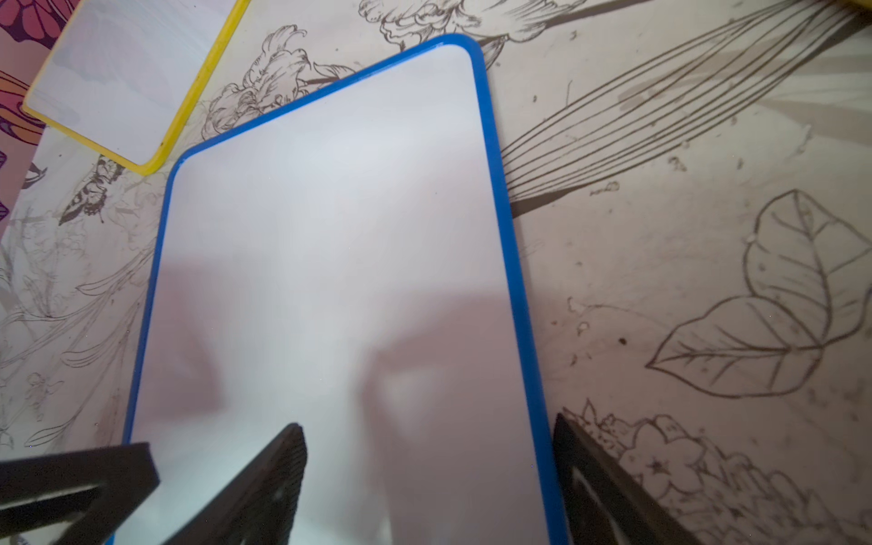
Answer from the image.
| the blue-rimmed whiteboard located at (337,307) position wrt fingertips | Left: 2 in, up: 0 in, forward: 2 in. |
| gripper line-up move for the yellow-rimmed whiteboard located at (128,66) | Left: 11 in, up: 5 in. |
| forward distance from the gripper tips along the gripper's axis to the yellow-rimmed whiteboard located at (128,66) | 10 in. |
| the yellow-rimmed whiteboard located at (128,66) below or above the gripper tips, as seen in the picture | Above. |
